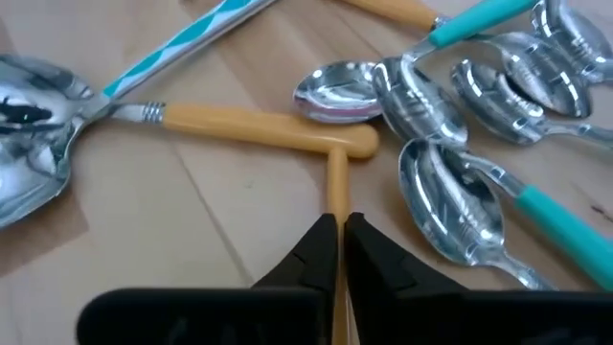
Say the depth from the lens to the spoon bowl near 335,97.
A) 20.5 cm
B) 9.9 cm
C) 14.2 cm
C
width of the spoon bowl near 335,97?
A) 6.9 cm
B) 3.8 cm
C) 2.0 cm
B
